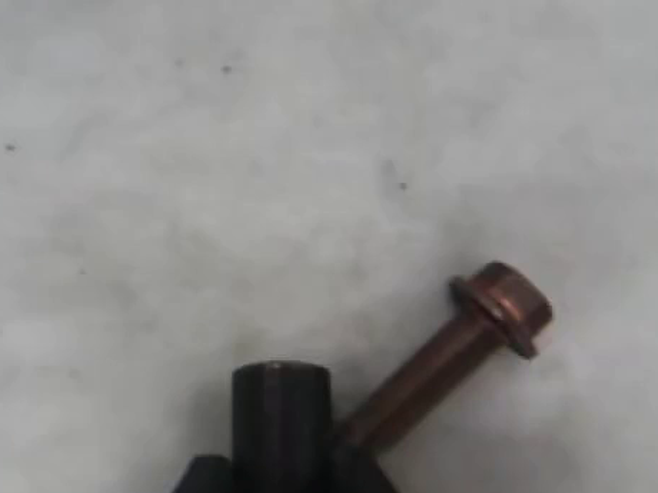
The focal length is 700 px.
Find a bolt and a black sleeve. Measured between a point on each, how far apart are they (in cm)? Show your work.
Bolt: at (438, 375), depth ~ 12.9 cm
Black sleeve: at (281, 420), depth ~ 11.5 cm
Offset across the image ~ 3.0 cm
Depth offset = 12.9 - 11.5 = 1.4 cm
Straight-line distance = sqrt(offset across the image**2 + depth offset**2) = sqrt(3.0**2 + 1.4**2) = 3.3 cm
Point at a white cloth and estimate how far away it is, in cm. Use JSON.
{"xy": [36, 215], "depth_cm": 12.9}
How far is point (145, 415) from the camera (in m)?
0.136
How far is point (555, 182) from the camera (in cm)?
14.0
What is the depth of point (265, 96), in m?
0.131
